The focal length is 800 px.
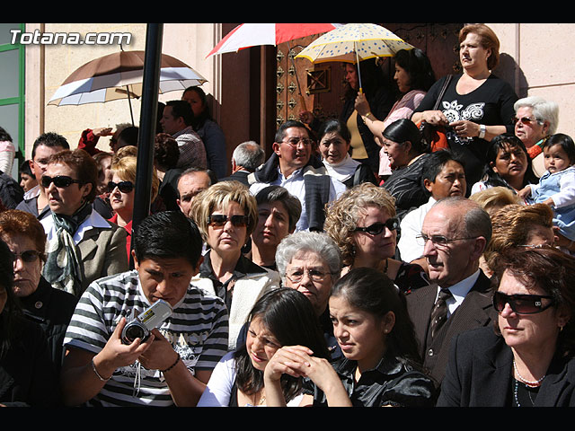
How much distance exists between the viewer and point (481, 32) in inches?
277

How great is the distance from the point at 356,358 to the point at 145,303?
0.98 m

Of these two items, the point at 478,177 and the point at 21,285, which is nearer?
the point at 21,285

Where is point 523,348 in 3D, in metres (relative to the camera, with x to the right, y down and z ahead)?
(0.93, 0.53, 3.19)

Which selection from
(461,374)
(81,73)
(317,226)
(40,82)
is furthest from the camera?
(40,82)

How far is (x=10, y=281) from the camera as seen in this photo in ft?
11.0

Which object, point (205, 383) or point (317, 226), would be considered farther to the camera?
point (317, 226)

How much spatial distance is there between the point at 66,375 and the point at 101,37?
830 cm

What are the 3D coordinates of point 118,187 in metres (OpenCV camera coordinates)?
(-1.24, -0.21, 5.88)

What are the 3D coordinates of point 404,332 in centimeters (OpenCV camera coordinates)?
(53, 53, 361)

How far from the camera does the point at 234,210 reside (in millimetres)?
4914

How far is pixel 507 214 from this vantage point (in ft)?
15.5

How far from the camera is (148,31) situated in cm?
395

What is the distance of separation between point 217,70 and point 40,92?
3.39m

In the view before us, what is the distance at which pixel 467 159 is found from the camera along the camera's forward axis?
6734 millimetres

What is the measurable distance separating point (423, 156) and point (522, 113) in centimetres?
100

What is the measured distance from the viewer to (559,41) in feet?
24.4

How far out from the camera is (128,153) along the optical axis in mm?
6574

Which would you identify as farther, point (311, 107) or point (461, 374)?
point (311, 107)

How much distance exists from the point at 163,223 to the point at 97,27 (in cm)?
810

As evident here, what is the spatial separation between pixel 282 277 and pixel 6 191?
407 centimetres

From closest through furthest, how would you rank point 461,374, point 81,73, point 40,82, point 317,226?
point 461,374 → point 317,226 → point 81,73 → point 40,82

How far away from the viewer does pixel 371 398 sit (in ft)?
11.0
